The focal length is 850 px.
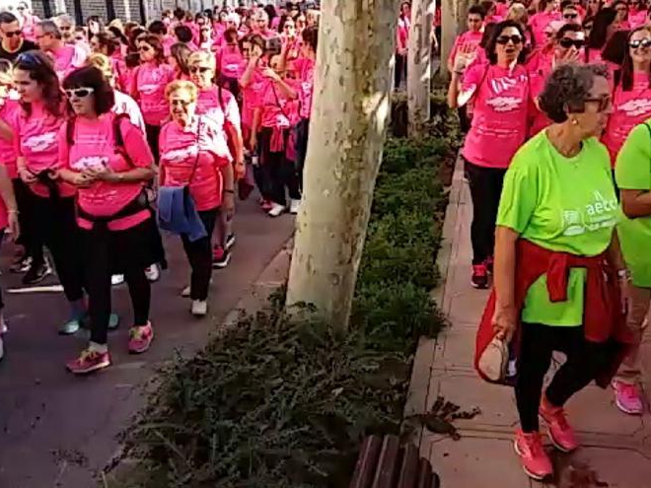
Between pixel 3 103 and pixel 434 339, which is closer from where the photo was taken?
pixel 434 339

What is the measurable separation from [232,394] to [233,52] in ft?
30.6

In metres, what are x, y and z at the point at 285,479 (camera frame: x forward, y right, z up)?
(3.14, -0.15, -0.87)

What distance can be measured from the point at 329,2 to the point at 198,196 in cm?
259

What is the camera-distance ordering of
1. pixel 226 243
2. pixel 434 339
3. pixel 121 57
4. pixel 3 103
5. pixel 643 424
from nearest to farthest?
1. pixel 643 424
2. pixel 434 339
3. pixel 3 103
4. pixel 226 243
5. pixel 121 57

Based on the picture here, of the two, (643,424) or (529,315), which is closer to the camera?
(529,315)

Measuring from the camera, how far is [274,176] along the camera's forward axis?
29.8 ft

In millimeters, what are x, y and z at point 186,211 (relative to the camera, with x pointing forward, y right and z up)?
(5942, -961, 226)

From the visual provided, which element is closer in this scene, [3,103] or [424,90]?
[3,103]

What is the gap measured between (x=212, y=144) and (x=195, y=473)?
3.48 m

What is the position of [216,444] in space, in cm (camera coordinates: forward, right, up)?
(331, -42, -78)

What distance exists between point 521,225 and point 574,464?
126 centimetres

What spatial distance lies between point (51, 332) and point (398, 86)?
12.1m

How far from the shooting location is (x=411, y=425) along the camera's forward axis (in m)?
4.16

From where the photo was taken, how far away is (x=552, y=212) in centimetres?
329

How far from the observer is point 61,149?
527cm

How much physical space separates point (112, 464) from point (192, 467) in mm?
617

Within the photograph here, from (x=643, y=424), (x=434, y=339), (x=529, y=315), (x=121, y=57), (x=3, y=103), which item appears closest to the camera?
(x=529, y=315)

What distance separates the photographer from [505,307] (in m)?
3.34

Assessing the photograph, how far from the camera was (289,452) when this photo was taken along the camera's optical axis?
10.6 ft

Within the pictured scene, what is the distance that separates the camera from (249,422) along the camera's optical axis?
339cm

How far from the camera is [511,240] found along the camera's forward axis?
10.9ft

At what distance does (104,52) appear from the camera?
1039 centimetres
